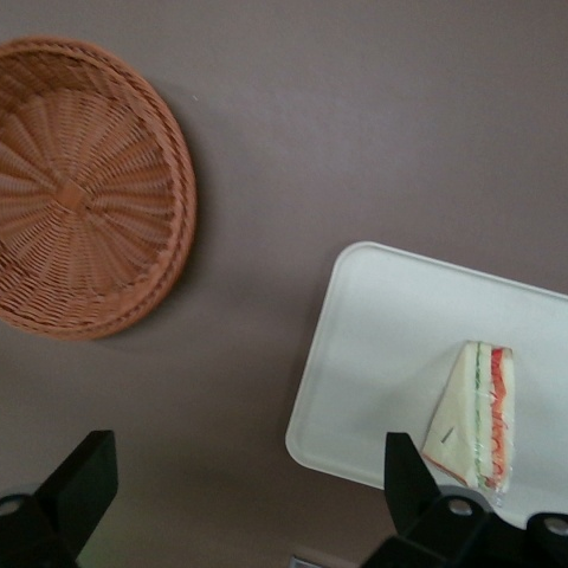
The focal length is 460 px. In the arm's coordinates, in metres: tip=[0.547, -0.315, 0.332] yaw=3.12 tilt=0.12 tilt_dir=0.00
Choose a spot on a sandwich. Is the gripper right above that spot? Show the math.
Sandwich: at (476, 414)
Spot straight below the gripper: (313, 286)
Offset right in the picture ~ 0.158 m
Offset up in the picture ~ -0.113 m
Picture right, in the arm's axes = (cos(yaw), sin(yaw)) = (cos(3.12), sin(3.12)) = (-1.000, 0.022)
Picture up, in the arm's axes = (-sin(yaw), cos(yaw)) = (-0.022, -1.000)
Move = offset right * picture right + offset up * picture up = 0.158 * (-1.000, 0.022) + (-0.113) * (-0.022, -1.000) = (-0.156, 0.116) m
Goal = tip + move = (0.547, -0.315) + (-0.156, 0.116) = (0.391, -0.199) m
Length of the move = sqrt((-0.156)**2 + 0.116**2) = 0.194 m
Lined up (within 0.02 m)? 0.194 >= 0.02, so no
